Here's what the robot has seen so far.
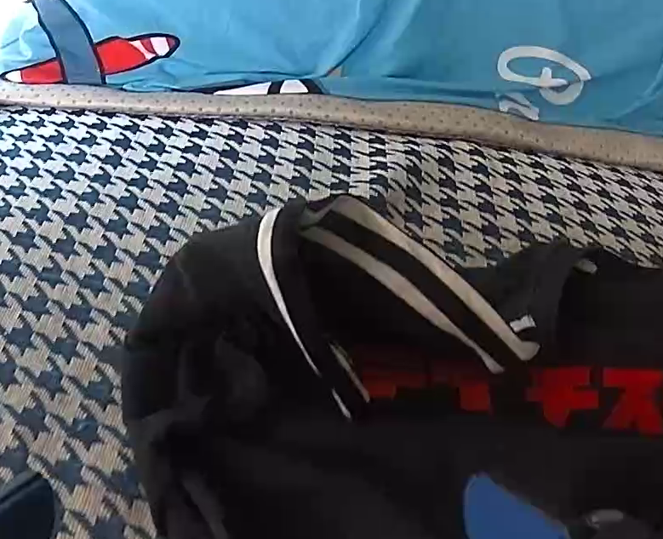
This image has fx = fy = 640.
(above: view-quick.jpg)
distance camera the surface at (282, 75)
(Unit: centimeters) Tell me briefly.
Somewhere near 47.2 cm.
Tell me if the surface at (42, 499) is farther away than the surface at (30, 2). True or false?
False
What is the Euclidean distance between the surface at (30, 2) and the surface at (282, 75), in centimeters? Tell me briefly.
It comes to 21.2 cm.
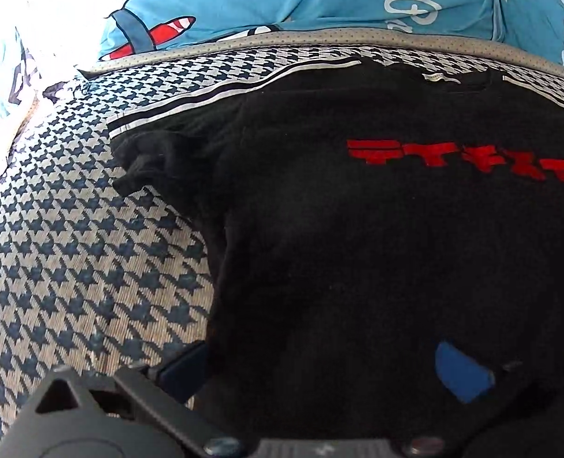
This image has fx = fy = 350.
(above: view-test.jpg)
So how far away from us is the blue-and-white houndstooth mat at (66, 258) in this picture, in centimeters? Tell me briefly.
About 20.4 cm from the camera.
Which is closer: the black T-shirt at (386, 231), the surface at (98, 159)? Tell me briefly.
The black T-shirt at (386, 231) sits closer.
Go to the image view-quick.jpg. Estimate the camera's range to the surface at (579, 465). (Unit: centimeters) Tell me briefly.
About 26.2 cm from the camera.
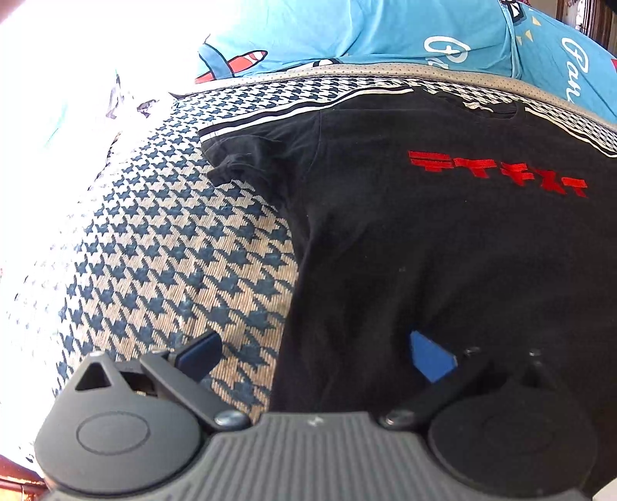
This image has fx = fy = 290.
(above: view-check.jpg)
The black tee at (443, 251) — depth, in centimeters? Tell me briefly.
Approximately 17.2 cm.
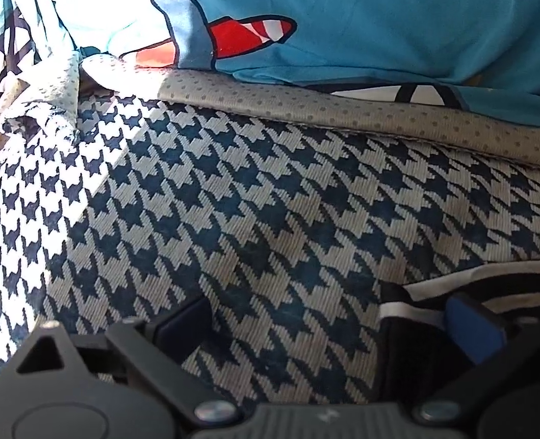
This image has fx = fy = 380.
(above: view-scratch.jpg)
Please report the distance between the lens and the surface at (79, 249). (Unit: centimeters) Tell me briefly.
Looks like 18.2 cm.
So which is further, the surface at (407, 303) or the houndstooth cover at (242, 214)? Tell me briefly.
The houndstooth cover at (242, 214), it's more distant.
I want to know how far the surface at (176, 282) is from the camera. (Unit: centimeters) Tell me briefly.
Estimated at 16.8 cm.
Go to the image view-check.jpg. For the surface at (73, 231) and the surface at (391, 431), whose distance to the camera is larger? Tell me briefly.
the surface at (73, 231)
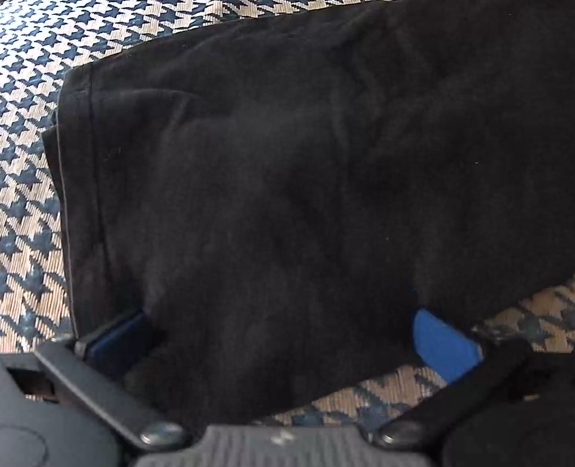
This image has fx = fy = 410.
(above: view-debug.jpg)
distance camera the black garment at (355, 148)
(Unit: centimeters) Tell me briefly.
The camera is 18.0 cm from the black garment at (355, 148).
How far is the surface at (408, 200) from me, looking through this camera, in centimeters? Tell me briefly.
Around 16.9 cm.
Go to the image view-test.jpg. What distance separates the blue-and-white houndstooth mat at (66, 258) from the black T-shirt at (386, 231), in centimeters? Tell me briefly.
Estimated: 21.2 cm.
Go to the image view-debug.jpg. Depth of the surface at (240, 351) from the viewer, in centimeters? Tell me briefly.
14.3 cm, roughly.
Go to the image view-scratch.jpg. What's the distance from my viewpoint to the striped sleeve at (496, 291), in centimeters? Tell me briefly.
I'd say 13.6 cm.
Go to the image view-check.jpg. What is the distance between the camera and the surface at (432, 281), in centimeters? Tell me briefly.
16.0 cm from the camera.
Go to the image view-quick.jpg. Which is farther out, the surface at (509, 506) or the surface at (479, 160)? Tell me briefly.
The surface at (479, 160), by depth.
